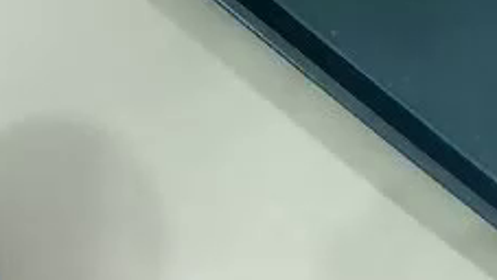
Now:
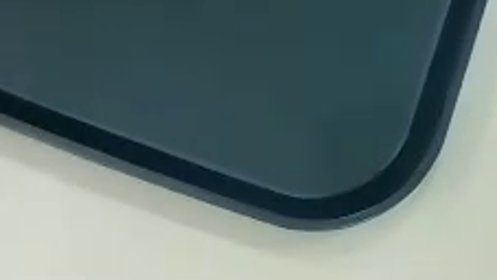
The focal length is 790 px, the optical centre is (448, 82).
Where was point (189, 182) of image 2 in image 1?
out of view
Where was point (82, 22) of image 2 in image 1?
[478, 20]
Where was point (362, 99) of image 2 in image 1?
out of view
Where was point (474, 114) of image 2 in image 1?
out of view
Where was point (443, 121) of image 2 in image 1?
out of view
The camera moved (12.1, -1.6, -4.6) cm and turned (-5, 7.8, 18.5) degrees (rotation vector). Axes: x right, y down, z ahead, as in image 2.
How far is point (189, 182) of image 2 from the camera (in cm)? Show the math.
Match in image 1: out of view, so can't triangulate
Estimated depth ≈ 30.8 cm
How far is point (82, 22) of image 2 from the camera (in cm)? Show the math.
Match in image 1: (478, 20)
Lens distortion: too large to triangulate
Estimated depth ≈ 31.6 cm
